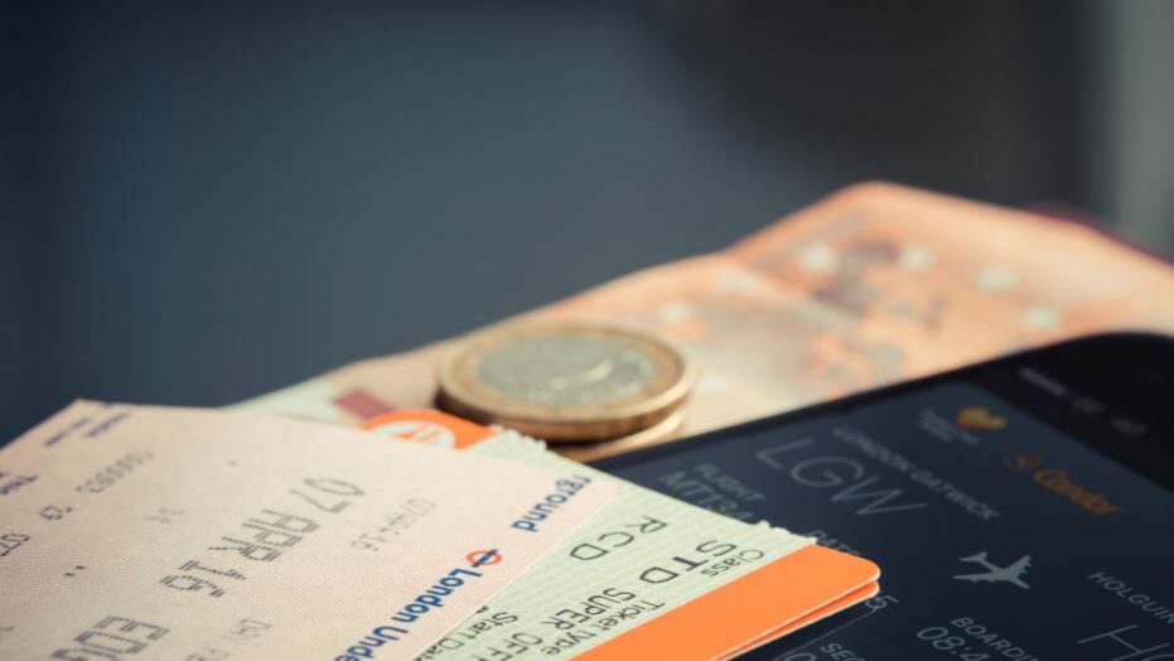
Query: Give me the depth of the gold coin near (565,380).
A. 15.0 cm
B. 21.2 cm
Result: B. 21.2 cm
Query: How long is the gold coin near (565,380) at its longest point (cm)?
Result: 2.3 cm
